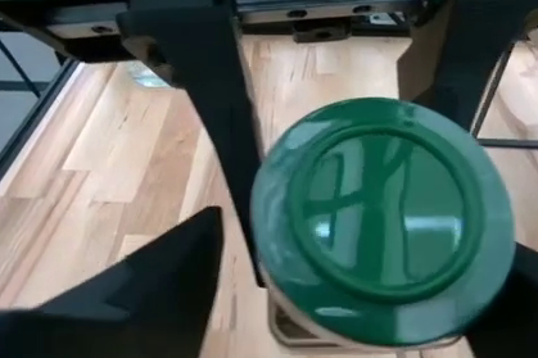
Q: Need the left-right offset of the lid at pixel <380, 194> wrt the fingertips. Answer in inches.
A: right 0.2
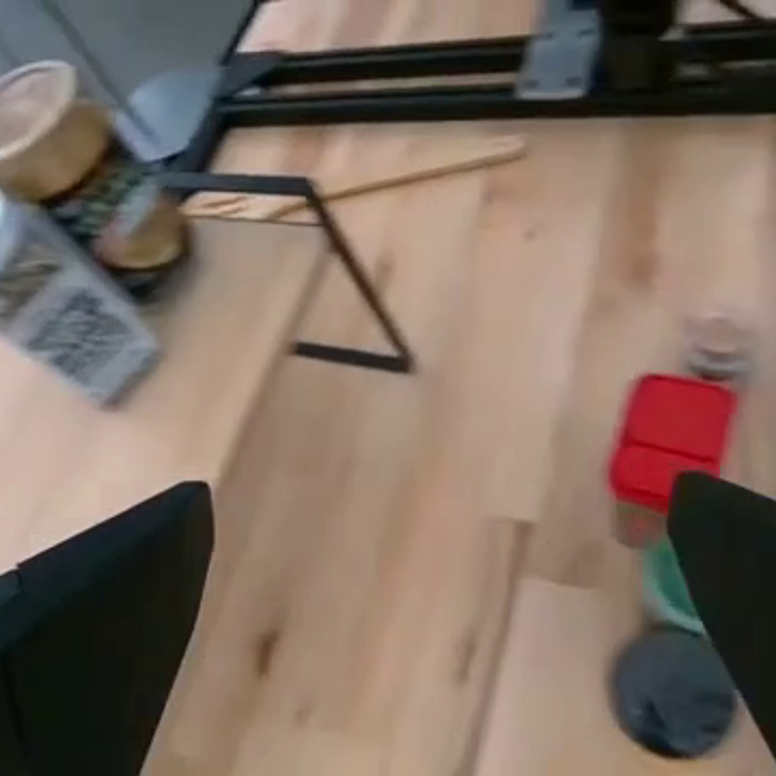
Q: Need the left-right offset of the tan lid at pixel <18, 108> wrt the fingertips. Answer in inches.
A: left 6.3
